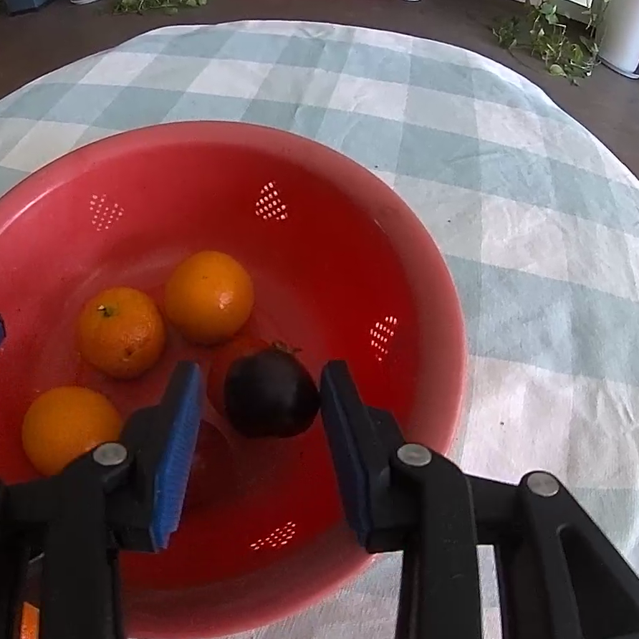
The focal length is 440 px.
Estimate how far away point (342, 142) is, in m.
0.25
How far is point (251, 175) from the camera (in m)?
0.18
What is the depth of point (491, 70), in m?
0.31
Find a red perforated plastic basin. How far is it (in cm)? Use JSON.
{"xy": [350, 279], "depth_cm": 16.4}
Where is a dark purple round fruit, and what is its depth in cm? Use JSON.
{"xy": [271, 392], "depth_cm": 10.7}
